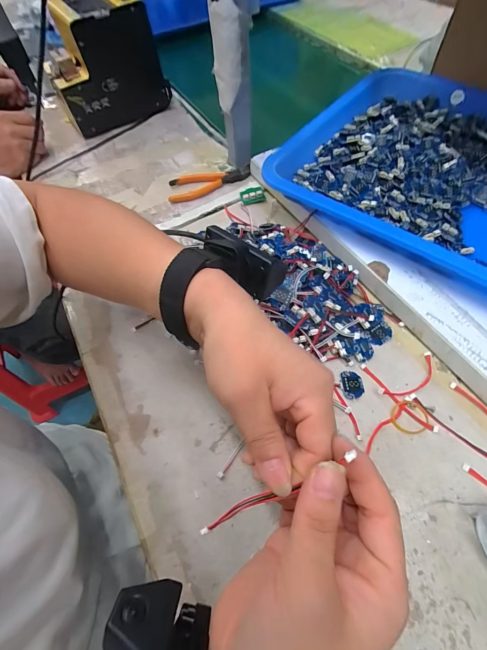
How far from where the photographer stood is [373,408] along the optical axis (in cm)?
27.8

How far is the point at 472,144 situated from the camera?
422mm

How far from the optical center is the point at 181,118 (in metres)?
0.65

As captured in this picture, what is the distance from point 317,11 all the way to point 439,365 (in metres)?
1.12

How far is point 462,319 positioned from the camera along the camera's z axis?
29.7cm

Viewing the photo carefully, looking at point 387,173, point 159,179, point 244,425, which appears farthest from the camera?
point 159,179

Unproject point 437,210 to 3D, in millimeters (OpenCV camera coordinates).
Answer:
(233, -132, 364)

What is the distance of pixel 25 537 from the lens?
0.568 feet

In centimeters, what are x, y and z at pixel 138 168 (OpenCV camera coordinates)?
(-18.3, -26.6, 55.2)

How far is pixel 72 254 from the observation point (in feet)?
0.76

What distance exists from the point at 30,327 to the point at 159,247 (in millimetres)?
578

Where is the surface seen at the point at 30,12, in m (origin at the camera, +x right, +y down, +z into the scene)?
(-0.665, -0.958, 1.037)

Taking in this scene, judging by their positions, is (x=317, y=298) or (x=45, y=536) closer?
(x=45, y=536)

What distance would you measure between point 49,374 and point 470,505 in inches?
44.03

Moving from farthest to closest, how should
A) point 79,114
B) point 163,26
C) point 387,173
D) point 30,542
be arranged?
point 163,26 > point 79,114 > point 387,173 > point 30,542

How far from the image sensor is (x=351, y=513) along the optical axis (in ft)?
0.48

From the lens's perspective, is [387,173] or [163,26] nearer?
[387,173]

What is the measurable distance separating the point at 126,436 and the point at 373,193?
15.88 inches

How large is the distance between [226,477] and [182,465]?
0.139 ft

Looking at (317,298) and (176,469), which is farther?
(317,298)

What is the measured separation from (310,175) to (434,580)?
1.501 ft

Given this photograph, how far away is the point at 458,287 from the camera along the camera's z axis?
0.32m

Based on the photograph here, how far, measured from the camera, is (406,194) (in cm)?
38.1
